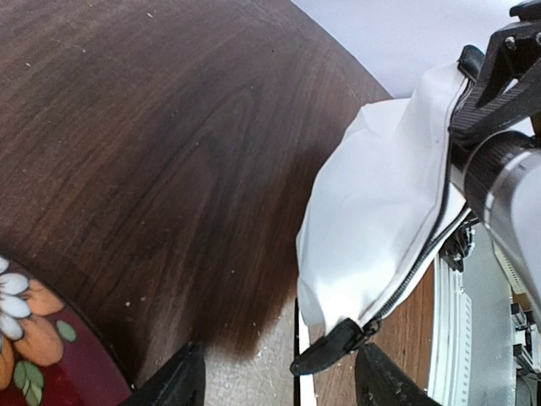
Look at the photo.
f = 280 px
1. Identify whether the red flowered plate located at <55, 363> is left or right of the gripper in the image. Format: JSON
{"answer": "left"}
